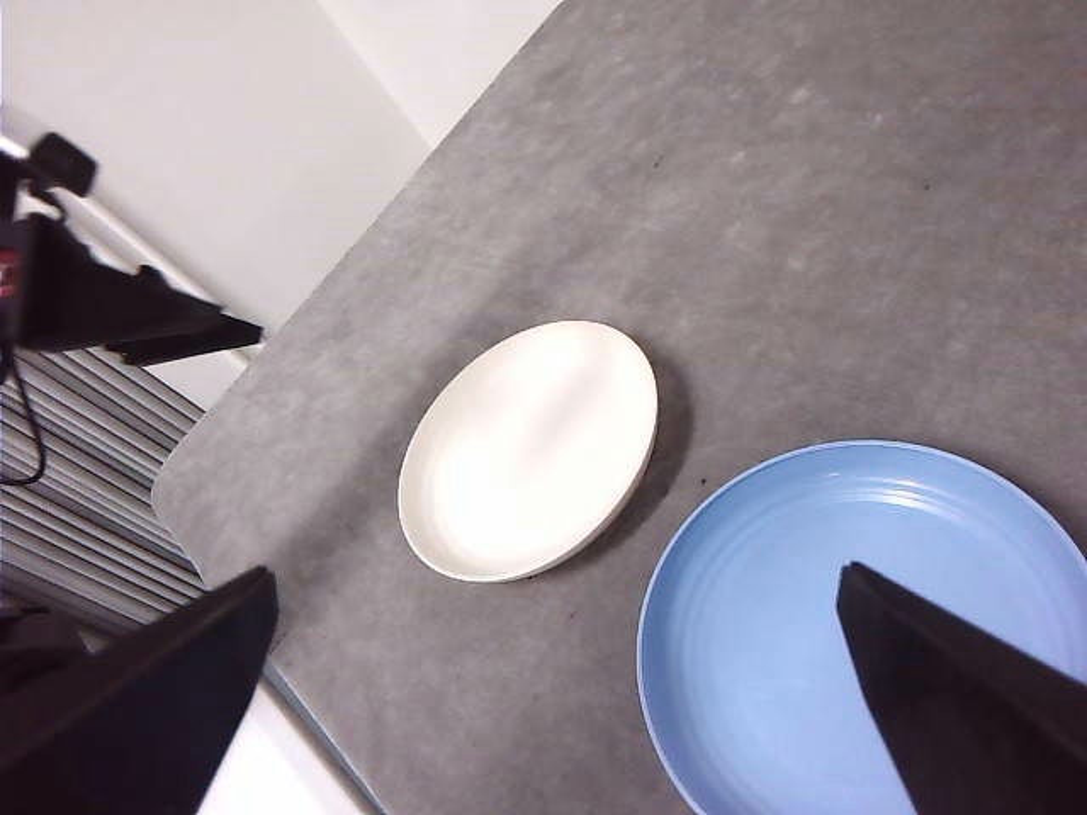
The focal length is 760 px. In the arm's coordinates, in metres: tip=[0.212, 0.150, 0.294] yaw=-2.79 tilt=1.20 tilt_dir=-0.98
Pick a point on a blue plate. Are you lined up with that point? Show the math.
Blue plate: pixel (773, 612)
Where the gripper would land if lowered vertically: below the picture
Gap right in the picture ~ -0.027 m
Gap up in the picture ~ 0.122 m
Picture right, in the arm's axes = (cos(yaw), sin(yaw)) = (cos(-2.79), sin(-2.79)) = (-0.939, -0.344)
Picture up, in the arm's axes = (-sin(yaw), cos(yaw)) = (0.344, -0.939)
Move = gap right * picture right + gap up * picture up = -0.027 * (-0.939, -0.344) + 0.122 * (0.344, -0.939) = (0.067, -0.105) m
New position = tip + move = (0.212, 0.150) + (0.067, -0.105) = (0.279, 0.045) m
Distance to move = sqrt(0.067**2 + (-0.105)**2) = 0.125 m
Lined up (within 0.02 m)? 0.125 >= 0.02, so no
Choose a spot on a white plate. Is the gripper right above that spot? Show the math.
White plate: pixel (529, 447)
Where the gripper would land if lowered vertically: below the picture
Gap right in the picture ~ -0.168 m
Gap up in the picture ~ 0.281 m
Picture right, in the arm's axes = (cos(yaw), sin(yaw)) = (cos(-2.79), sin(-2.79)) = (-0.939, -0.344)
Picture up, in the arm's axes = (-sin(yaw), cos(yaw)) = (0.344, -0.939)
Move = gap right * picture right + gap up * picture up = -0.168 * (-0.939, -0.344) + 0.281 * (0.344, -0.939) = (0.254, -0.206) m
New position = tip + move = (0.212, 0.150) + (0.254, -0.206) = (0.466, -0.056) m
Distance to move = sqrt(0.254**2 + (-0.206)**2) = 0.327 m
Lined up (within 0.02 m)? 0.327 >= 0.02, so no
